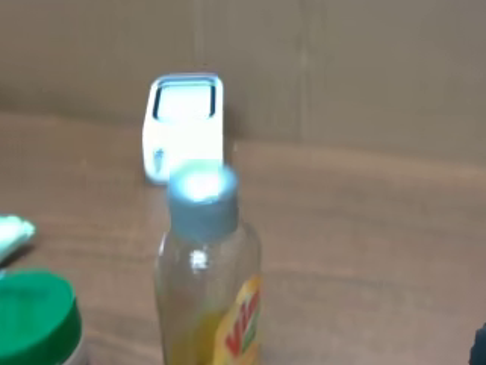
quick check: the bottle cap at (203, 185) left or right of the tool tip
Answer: left
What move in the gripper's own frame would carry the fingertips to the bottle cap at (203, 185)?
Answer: left 15 millimetres, then down 24 millimetres, then forward 113 millimetres
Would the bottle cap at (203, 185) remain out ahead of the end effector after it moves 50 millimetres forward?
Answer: yes
